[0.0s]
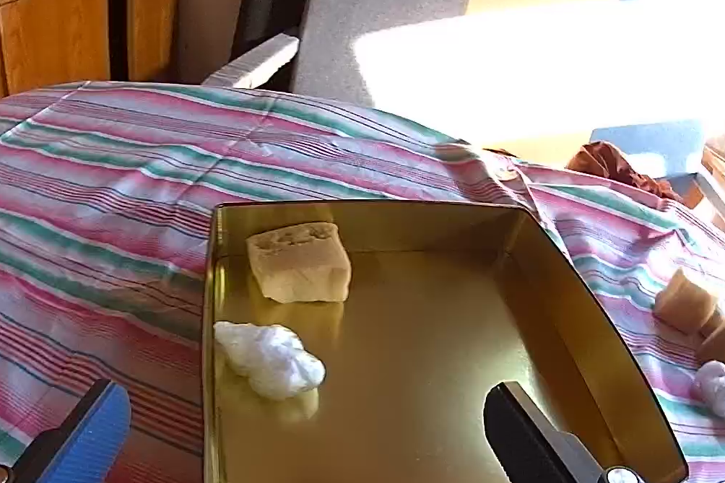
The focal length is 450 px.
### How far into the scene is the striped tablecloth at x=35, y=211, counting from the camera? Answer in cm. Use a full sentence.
The estimated depth of the striped tablecloth at x=35, y=211 from the camera is 38.1 centimeters.

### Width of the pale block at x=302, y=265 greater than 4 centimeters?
Yep

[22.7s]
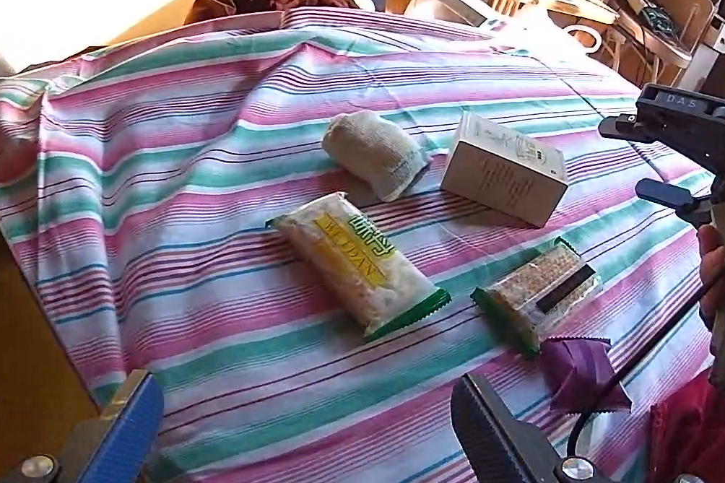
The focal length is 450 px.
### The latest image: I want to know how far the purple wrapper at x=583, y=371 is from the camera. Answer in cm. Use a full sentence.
The camera's distance to the purple wrapper at x=583, y=371 comes out to 21.7 centimeters.

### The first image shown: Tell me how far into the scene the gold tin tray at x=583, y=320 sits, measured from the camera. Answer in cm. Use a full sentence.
The z-distance from the camera to the gold tin tray at x=583, y=320 is 29.3 centimeters.

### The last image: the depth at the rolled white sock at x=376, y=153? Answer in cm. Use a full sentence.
The distance between the lens and the rolled white sock at x=376, y=153 is 31.1 centimeters.

